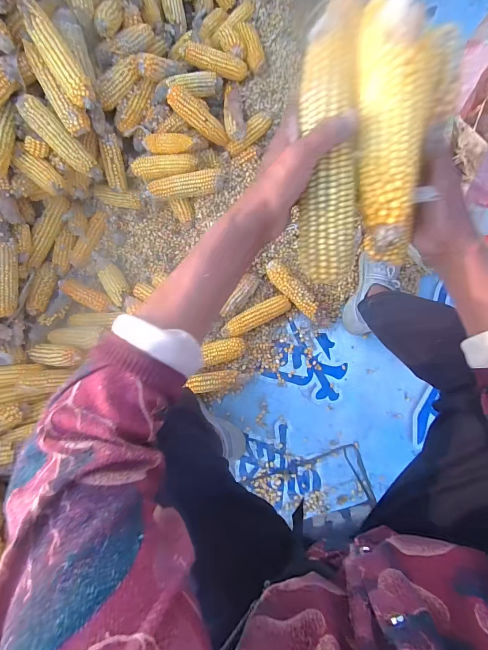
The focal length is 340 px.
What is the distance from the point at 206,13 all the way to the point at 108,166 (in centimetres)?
44.1

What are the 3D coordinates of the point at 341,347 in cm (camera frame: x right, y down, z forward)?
(22.5, 5.1, 76.0)

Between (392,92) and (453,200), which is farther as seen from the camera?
(453,200)

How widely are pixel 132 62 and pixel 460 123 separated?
0.626 m

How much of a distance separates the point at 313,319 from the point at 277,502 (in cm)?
39.8

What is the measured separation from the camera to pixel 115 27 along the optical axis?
2.151ft

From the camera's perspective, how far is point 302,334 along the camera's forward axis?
76.0cm

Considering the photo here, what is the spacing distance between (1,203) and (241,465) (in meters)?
0.739

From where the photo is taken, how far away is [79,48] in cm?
61.9

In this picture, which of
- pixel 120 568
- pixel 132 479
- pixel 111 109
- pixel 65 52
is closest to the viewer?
pixel 120 568

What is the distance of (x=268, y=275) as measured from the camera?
764 mm

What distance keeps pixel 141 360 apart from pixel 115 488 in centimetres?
7.7

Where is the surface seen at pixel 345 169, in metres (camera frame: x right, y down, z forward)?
(0.085, -0.130, 0.275)

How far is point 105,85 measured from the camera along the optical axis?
0.676m

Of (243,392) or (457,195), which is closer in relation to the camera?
(457,195)

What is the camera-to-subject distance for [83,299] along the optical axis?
805 mm

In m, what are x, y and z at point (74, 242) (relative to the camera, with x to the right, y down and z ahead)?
(-0.413, -0.203, 0.835)

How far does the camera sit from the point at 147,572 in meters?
0.169

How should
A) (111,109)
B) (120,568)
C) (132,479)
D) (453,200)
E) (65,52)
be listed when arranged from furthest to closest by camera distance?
(111,109) > (65,52) > (453,200) > (132,479) > (120,568)

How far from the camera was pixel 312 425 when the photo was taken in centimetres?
74.2

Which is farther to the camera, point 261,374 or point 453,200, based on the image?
point 261,374

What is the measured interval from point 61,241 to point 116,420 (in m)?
0.756

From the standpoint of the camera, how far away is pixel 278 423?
752 mm
